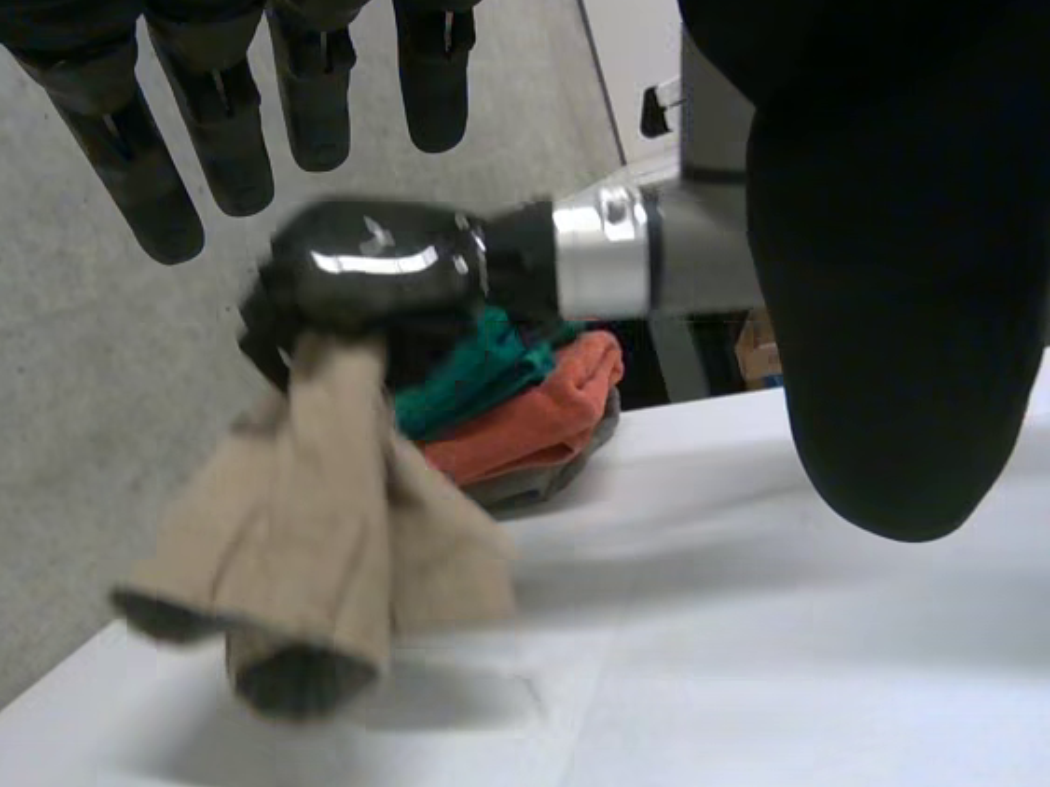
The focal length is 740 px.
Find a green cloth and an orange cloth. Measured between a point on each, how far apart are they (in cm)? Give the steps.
Green cloth: at (495, 364), depth ≈ 57.3 cm
Orange cloth: at (543, 428), depth ≈ 58.4 cm
Difference across the image ≈ 6.3 cm
Depth difference = 58.4 - 57.3 = 1.1 cm
Distance = √(difference across the image² + depth difference²) = √(6.3² + 1.1²) = 6.4 cm
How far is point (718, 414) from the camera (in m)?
0.679
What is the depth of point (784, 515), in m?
0.493
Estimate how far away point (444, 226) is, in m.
0.374
